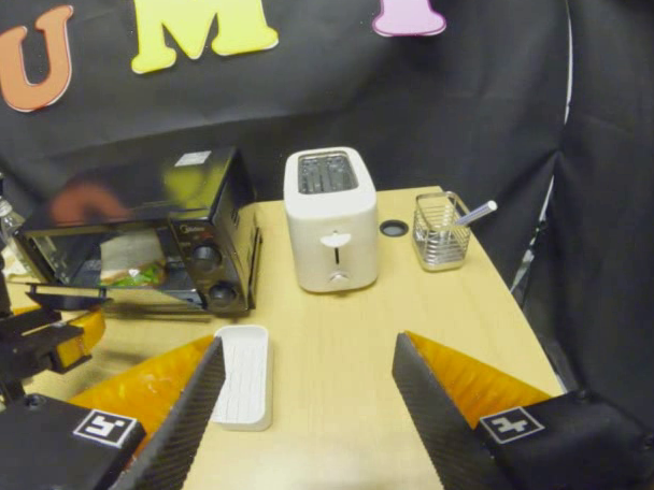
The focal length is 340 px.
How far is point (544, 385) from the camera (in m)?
0.28
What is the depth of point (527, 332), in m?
0.37
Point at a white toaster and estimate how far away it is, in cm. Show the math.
Position in the image: (330, 192)
Opposite edges: (287, 224), (377, 215)
Apparent size = √((377 - 287)² + (224 - 215)²) = 90 px
True size ≈ 11.9 cm
Depth = focal length × true size / apparent size = 340 × 11.9 / 90 = 45.0 cm
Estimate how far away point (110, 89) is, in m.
0.72
